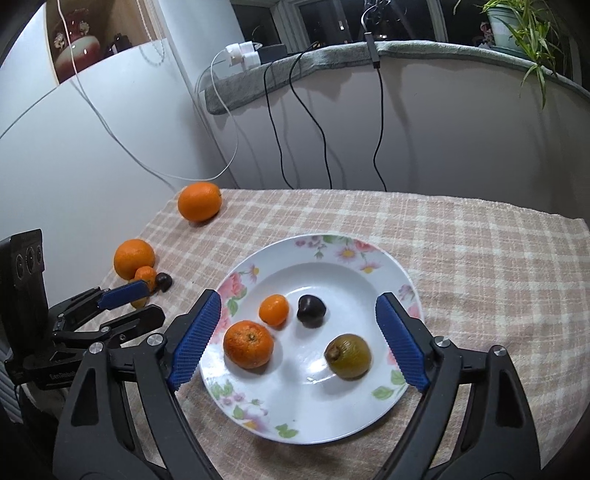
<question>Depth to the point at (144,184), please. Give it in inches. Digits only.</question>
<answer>16.4</answer>
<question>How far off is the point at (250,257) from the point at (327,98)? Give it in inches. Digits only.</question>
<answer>13.4</answer>
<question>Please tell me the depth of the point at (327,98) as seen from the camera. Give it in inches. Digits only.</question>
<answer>14.9</answer>
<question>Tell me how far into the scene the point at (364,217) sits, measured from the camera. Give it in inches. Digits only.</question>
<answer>10.3</answer>
